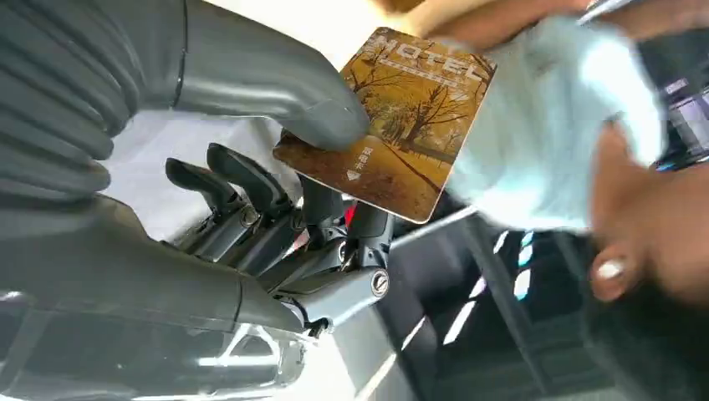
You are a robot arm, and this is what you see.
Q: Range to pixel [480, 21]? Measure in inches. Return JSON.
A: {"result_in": 21.4}
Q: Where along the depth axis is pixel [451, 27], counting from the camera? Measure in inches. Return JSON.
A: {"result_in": 22.0}
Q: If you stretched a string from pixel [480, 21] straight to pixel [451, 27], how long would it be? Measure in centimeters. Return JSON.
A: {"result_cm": 4.3}
